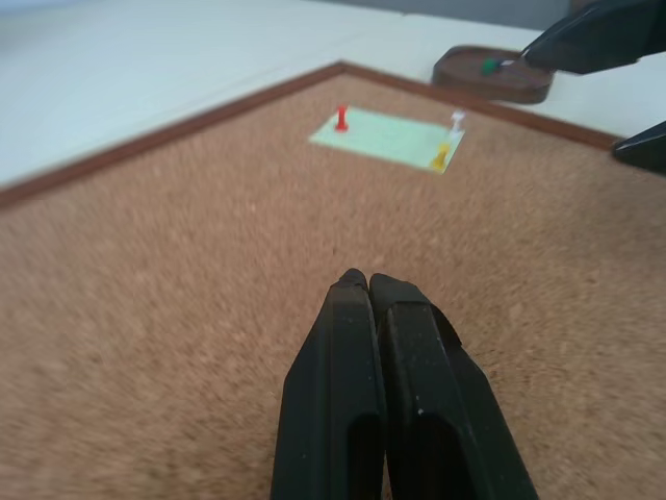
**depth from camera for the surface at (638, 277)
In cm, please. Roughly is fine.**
15 cm.

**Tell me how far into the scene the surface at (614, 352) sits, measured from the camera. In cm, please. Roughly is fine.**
12 cm.

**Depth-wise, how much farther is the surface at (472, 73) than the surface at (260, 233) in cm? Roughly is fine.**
15 cm.

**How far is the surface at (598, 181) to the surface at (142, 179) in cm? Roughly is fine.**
22 cm.

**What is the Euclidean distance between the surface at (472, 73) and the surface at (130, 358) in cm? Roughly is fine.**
31 cm.

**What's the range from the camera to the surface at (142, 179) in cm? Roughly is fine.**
19 cm.

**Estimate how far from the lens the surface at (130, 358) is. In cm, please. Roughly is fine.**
12 cm.

